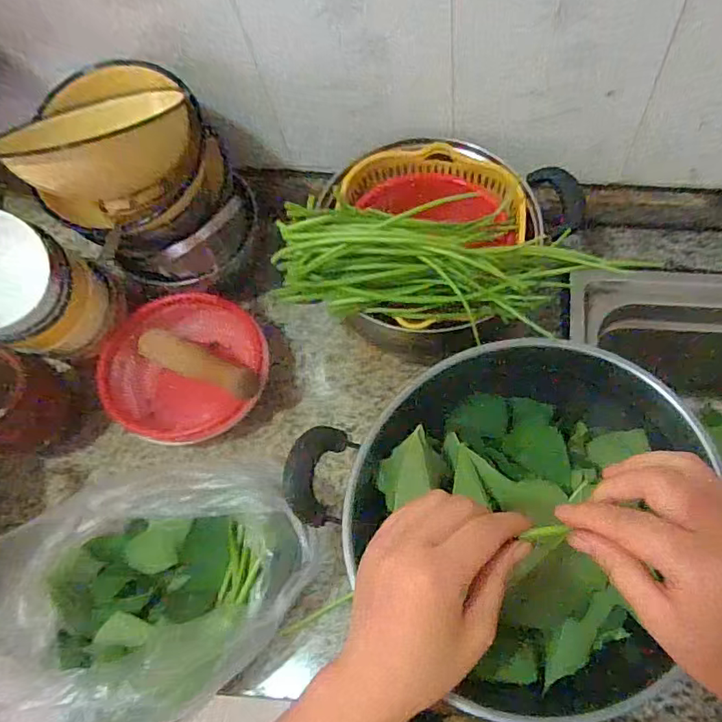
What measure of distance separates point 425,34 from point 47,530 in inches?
23.52

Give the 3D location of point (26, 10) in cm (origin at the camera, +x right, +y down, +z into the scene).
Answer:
(-29.8, -31.6, 62.1)

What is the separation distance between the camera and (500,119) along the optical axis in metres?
0.60

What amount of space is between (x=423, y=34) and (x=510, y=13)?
3.20 inches

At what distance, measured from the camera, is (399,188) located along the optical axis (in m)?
0.62

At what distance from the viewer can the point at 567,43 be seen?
1.707 feet

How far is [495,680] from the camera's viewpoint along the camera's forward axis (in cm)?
39.7

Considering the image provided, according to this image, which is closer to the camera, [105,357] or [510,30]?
[510,30]

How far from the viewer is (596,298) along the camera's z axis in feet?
2.03

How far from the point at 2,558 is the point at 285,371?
32.5 cm

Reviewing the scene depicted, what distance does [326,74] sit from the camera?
608 millimetres

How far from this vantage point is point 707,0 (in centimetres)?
46.5

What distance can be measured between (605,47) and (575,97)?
0.170ft

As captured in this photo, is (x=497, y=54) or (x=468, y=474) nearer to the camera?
(x=468, y=474)

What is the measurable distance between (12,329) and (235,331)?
21.2 cm

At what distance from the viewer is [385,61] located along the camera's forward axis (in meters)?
0.57

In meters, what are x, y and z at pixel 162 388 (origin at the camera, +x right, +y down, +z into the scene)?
(-0.221, 0.043, 0.666)

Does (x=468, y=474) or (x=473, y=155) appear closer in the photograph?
(x=468, y=474)

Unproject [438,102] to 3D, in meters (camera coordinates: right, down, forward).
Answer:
(0.094, -0.266, 0.600)

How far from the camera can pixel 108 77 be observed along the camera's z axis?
0.60m

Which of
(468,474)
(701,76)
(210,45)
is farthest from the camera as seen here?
(210,45)

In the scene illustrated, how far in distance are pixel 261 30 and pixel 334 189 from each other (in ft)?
0.48

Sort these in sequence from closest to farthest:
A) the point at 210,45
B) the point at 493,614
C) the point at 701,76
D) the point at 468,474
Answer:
the point at 493,614 < the point at 468,474 < the point at 701,76 < the point at 210,45
